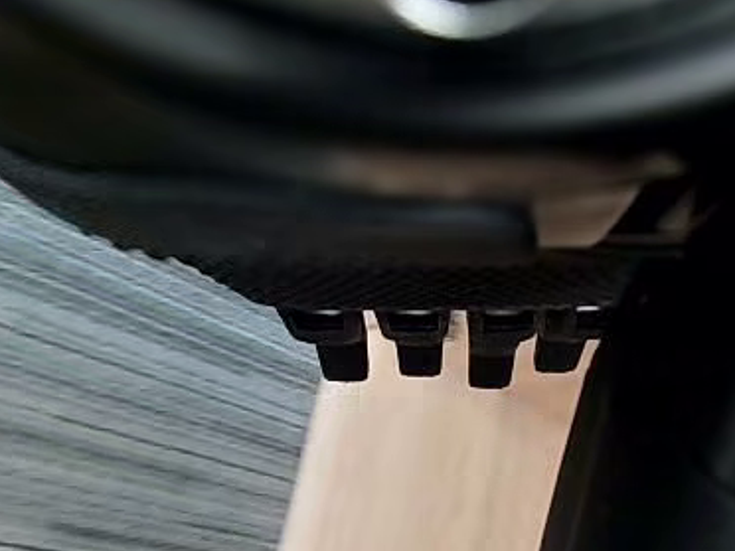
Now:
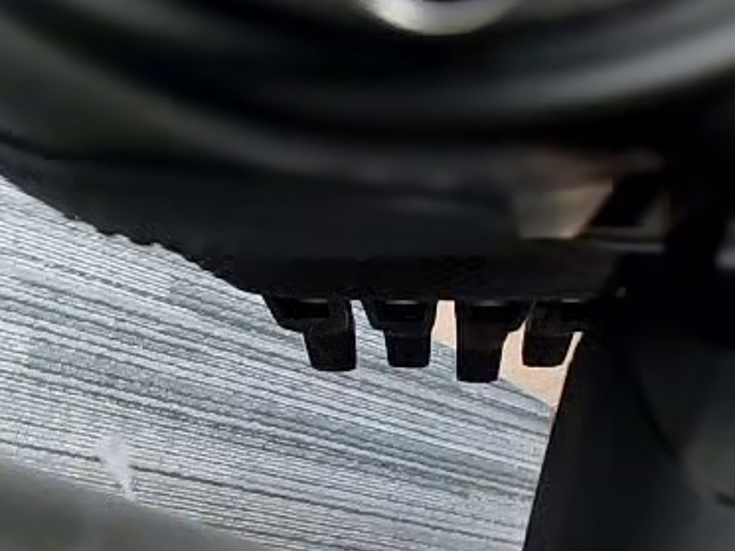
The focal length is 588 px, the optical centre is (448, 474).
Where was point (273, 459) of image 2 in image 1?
[16, 301]
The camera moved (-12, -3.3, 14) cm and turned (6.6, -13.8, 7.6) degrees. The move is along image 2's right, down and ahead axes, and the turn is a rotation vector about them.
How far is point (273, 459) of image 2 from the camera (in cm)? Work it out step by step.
Same point in image 1: (16, 301)
Lens distortion: small
Without the rotation = (16, 301) rotated by (-6.6, 13.8, -7.6) degrees = (199, 431)
Shift in x = 199 - 273 = -74 px
Pixels from centre = 199 - 448 = -249 px
Depth = (focal length · move right - pixels from centre · move ahead) / shift = (588 · (-12) - (-249) · 14) / (-74) = (-7056 - (-3486)) / (-74) = -3570 / (-74) = 48.2 cm
